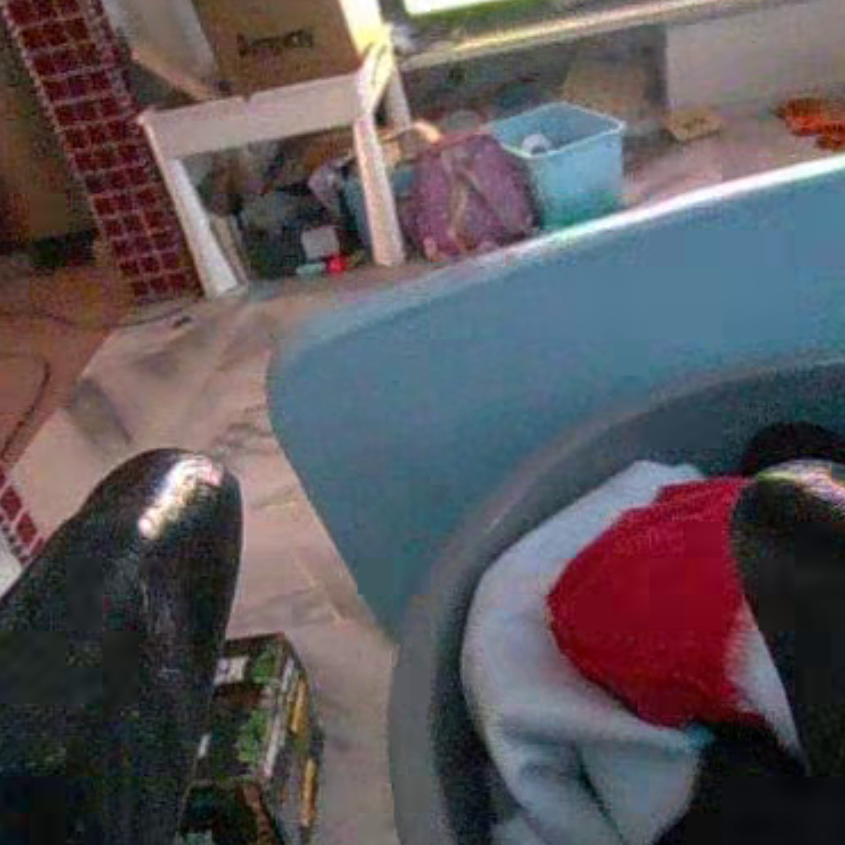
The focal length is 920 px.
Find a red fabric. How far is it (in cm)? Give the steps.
Position in the image: (645, 606)
Edges: (646, 508), (650, 719)
Size in the image = √((650 − 646)² + (719 − 508)²) = 211 px
True size ≈ 6.2 cm
Depth = focal length × true size / size in the image = 920 × 6.2 / 211 = 27.0 cm
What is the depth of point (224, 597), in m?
0.10
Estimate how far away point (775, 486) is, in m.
0.10
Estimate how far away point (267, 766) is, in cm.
84.5
